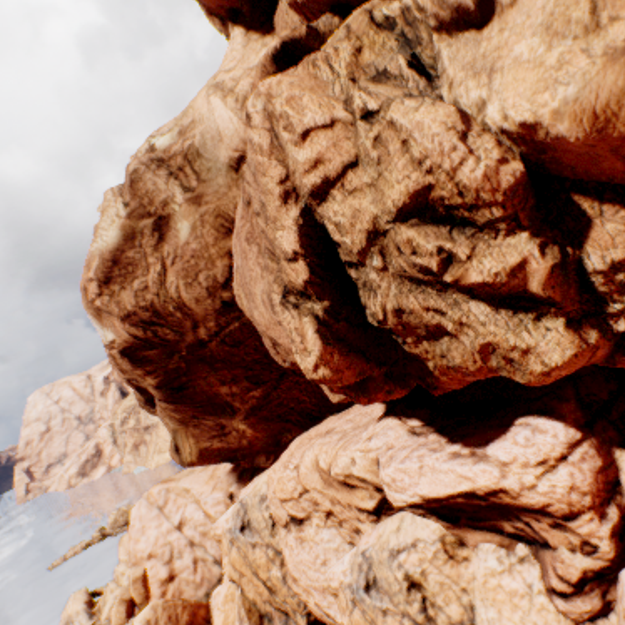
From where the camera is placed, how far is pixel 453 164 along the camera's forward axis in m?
8.31

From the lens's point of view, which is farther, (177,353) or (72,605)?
(72,605)

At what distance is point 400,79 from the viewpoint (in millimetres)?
9920

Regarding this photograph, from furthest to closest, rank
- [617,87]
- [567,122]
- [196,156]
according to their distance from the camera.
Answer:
[196,156], [567,122], [617,87]

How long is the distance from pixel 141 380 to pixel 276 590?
12.2m

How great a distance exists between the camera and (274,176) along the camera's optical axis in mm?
11272

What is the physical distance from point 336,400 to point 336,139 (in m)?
9.42

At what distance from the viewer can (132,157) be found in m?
21.3

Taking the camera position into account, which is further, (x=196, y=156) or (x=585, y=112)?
(x=196, y=156)

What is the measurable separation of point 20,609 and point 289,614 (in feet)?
162

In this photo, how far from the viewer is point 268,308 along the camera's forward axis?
1549cm

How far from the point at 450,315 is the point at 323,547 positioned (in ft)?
45.5

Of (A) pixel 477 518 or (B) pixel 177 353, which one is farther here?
(B) pixel 177 353

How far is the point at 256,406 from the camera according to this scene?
25.4m

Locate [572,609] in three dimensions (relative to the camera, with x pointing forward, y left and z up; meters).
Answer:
(13.75, -6.86, -7.80)

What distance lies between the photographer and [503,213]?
8477 millimetres

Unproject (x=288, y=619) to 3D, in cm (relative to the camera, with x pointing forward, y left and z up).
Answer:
(2687, 115, -1531)

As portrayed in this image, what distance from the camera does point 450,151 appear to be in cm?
823

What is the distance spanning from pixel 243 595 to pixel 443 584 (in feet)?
51.6

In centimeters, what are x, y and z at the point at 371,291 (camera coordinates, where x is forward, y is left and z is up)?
(1151, -131, 46)

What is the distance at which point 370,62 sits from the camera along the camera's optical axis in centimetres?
1121

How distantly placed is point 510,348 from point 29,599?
71.2 m

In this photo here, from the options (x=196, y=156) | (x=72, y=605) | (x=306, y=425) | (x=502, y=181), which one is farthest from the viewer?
(x=72, y=605)
